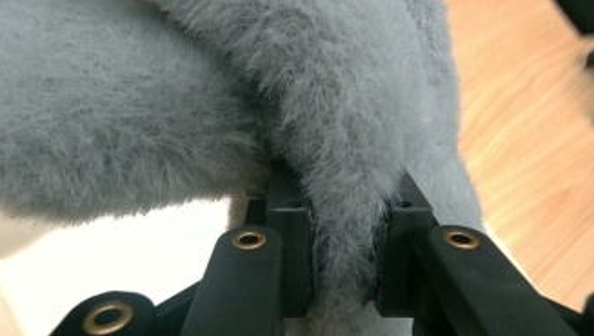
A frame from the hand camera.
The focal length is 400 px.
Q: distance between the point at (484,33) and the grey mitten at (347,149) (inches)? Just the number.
18.0
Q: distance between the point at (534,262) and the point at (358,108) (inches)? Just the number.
13.2
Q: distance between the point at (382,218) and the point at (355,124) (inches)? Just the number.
0.8
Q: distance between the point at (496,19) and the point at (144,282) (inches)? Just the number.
19.0
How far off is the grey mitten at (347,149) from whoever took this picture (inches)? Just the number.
3.4
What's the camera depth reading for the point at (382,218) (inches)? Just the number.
3.4
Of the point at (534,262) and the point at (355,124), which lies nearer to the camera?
point at (355,124)
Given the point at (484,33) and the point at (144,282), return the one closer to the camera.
point at (144,282)
